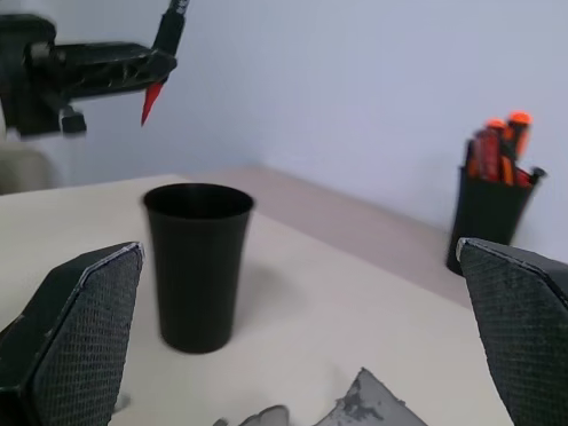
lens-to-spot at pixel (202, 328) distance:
31.7cm
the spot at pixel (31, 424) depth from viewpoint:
5.5cm
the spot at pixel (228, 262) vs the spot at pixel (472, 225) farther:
the spot at pixel (472, 225)
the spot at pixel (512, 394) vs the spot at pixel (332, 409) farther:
the spot at pixel (332, 409)
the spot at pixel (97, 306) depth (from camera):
7.5cm
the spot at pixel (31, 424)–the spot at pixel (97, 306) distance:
2.3cm
